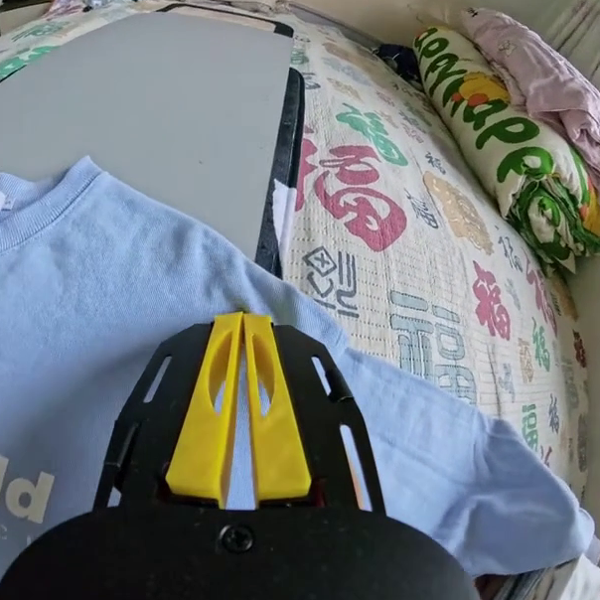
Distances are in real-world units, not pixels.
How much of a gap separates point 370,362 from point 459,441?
5.65 inches

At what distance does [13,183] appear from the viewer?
0.14 meters

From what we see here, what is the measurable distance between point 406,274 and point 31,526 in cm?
38.3

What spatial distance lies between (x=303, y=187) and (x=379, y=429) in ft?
0.79

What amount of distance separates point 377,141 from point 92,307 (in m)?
0.49

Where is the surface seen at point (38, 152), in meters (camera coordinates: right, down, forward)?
(-0.239, -0.153, 0.170)

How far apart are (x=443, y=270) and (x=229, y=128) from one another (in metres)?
0.31

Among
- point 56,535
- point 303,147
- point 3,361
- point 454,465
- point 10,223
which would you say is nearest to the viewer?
point 56,535

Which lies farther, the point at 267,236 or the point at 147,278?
the point at 267,236

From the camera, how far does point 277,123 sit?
12.54 inches

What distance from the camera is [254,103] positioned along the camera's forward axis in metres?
0.33

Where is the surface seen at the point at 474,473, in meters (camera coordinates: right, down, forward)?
(0.200, 0.177, 0.243)

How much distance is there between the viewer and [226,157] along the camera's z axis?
0.828ft

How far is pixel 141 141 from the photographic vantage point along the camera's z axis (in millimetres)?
222

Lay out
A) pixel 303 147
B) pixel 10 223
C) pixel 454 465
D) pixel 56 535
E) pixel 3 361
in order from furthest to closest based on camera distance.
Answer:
pixel 303 147 > pixel 454 465 > pixel 10 223 > pixel 3 361 > pixel 56 535

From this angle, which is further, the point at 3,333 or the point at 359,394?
the point at 359,394

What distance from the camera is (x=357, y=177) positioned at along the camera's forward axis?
0.35m

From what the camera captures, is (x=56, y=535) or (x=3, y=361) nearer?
(x=56, y=535)

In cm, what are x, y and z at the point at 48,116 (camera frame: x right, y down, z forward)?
(-26.6, -22.0, 19.2)

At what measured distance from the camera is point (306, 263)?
0.24m

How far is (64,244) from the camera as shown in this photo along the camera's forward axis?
0.14 meters

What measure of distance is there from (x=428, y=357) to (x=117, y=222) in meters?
0.30

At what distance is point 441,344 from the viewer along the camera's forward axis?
0.29 meters
